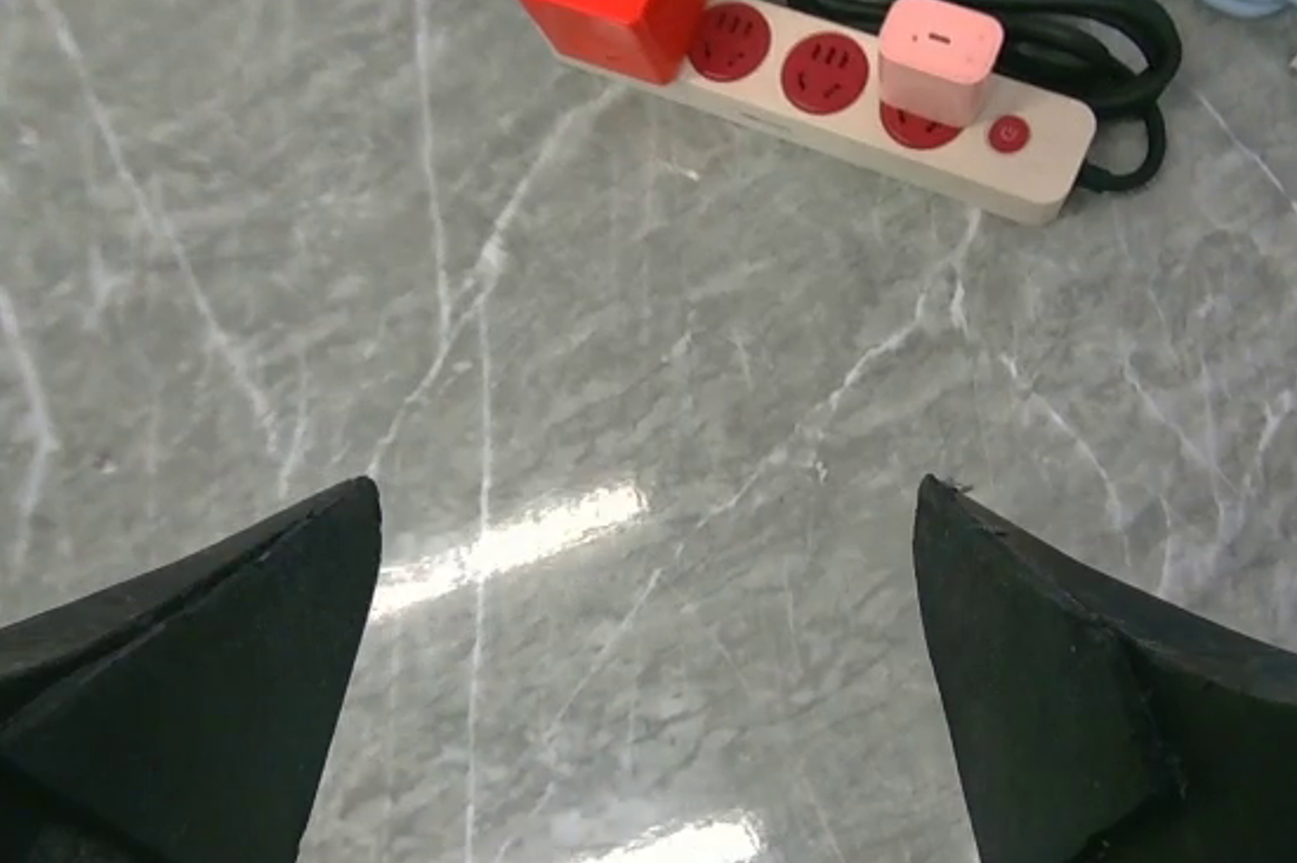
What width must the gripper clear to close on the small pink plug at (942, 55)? That'd be about 41 mm.
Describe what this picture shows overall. The camera looks down at a shiny grey surface with white marble-like veins and bright light reflections. Two dark gripper fingers reach in from the lower left and lower right. Near the top there are some electrical items with a dark cable behind them.
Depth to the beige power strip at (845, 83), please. It's 391 mm away.
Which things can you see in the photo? I can see a power strip, a pink plug-in adapter, a red block-shaped object, a dark cable, two dark gripper fingers and part of something light blue at the top right.
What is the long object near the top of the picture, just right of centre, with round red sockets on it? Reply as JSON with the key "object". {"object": "power strip"}
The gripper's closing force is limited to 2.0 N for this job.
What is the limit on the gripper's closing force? The closing force is limited to 2.0 N.
